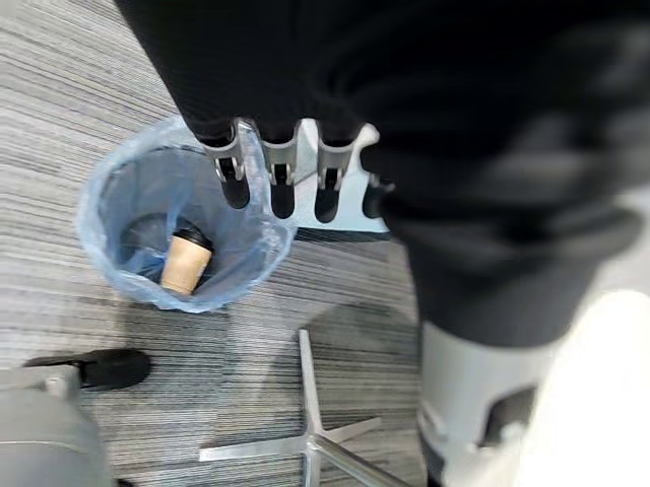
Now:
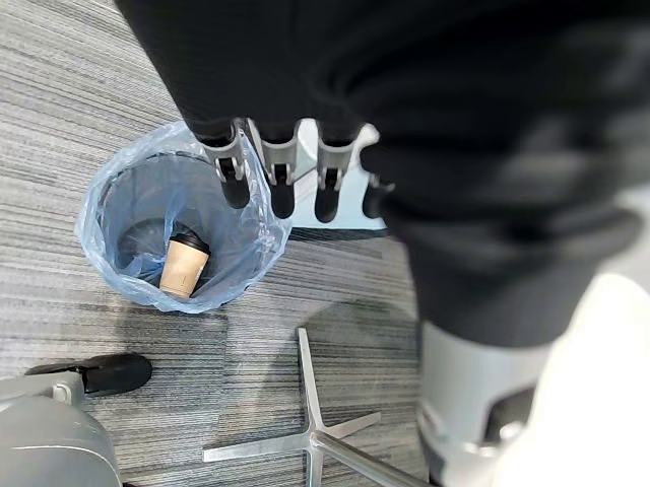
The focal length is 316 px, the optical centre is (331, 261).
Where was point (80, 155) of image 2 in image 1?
[84, 146]
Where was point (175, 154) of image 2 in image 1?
[180, 148]
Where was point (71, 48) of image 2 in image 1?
[78, 36]
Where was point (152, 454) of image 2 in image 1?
[149, 450]
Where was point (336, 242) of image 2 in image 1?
[341, 244]
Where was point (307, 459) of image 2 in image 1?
[304, 462]
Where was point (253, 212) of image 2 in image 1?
[257, 210]
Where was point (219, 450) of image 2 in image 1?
[216, 450]
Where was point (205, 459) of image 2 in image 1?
[202, 458]
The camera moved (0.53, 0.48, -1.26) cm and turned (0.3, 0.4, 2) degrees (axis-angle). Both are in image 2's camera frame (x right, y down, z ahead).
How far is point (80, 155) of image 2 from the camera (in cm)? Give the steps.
In image 1: (84, 146)
Lens distortion: small
Corrected for the turn = (84, 146) rotated by (-0.3, -0.4, -2) degrees = (77, 156)
Disparity in x = 77 - 80 = -3 px, too small to triangulate
Depth: about 55.5 cm
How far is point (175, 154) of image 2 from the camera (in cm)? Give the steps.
In image 1: (180, 148)
Lens distortion: small
Corrected for the turn = (180, 148) rotated by (-0.3, -0.4, -2) degrees = (174, 155)
Disparity in x = 174 - 175 = -1 px, too small to triangulate
Depth: about 45.9 cm
